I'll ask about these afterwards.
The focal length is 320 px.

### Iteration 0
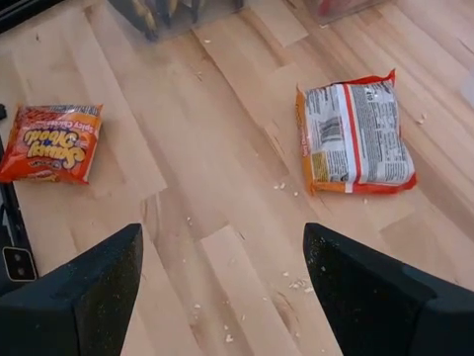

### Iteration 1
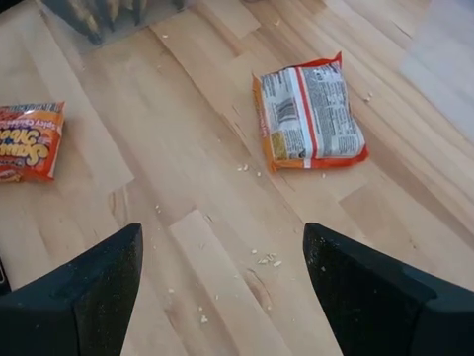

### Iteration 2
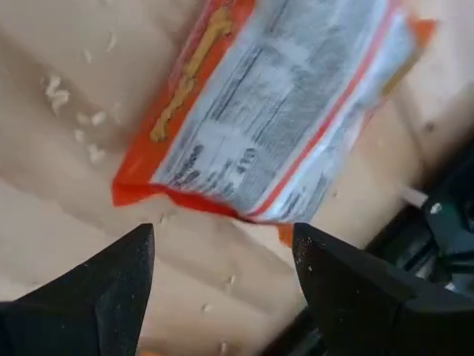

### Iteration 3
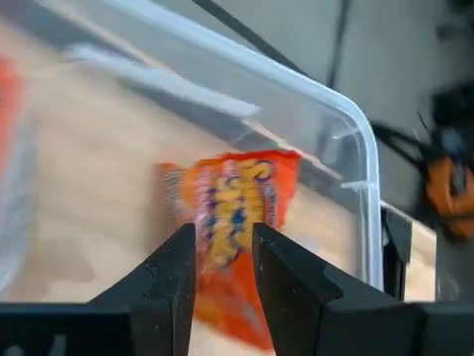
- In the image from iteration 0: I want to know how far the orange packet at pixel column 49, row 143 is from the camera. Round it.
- About 41 cm.
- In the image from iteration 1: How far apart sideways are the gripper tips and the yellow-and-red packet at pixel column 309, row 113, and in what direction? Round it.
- Right 12 cm.
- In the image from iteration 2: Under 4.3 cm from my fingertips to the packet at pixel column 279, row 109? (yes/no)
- No.
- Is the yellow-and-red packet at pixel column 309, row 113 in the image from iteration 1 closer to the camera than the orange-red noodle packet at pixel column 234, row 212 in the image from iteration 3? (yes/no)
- No.
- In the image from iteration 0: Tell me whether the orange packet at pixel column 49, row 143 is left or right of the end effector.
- Left.
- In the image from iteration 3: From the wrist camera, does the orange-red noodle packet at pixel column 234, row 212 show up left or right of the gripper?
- Right.
